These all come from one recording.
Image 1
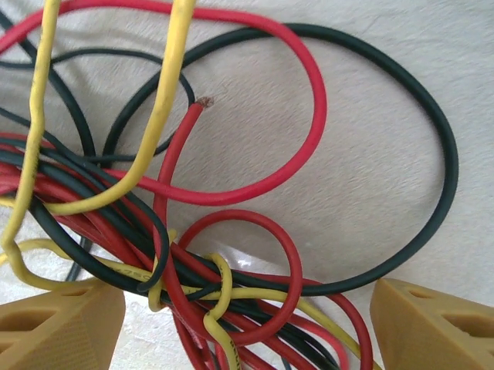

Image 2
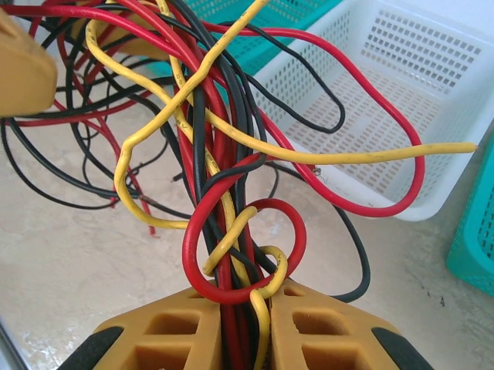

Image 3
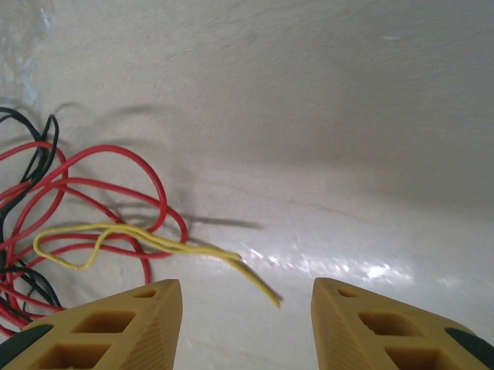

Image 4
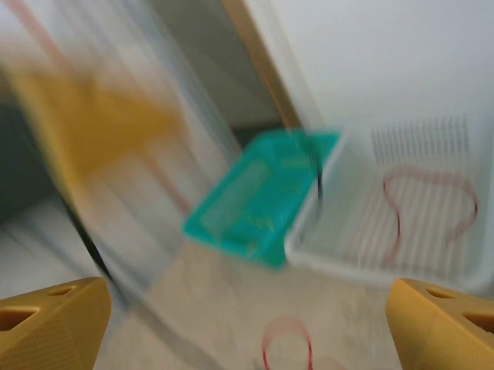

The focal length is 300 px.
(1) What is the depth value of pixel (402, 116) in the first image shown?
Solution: 8.4 cm or so.
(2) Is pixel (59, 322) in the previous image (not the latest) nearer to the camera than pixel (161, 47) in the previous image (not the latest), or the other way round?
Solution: Pixel (59, 322) in the previous image (not the latest) is nearer.
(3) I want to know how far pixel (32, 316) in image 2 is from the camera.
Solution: About 35.4 cm.
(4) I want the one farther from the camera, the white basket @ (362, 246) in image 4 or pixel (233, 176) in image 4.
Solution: Pixel (233, 176) in image 4, by depth.
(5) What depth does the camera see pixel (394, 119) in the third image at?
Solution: It's about 11.3 cm away.
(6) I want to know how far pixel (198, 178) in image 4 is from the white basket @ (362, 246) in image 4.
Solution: About 54.7 cm apart.
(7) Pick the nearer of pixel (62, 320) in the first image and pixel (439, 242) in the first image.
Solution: Pixel (62, 320) in the first image sits closer.
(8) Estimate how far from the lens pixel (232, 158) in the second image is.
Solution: Pixel (232, 158) in the second image sits about 8.9 cm away.
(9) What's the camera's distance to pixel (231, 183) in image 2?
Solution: Looks like 8.0 cm.
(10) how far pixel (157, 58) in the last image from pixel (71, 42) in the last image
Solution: Roughly 20.9 cm in a straight line.
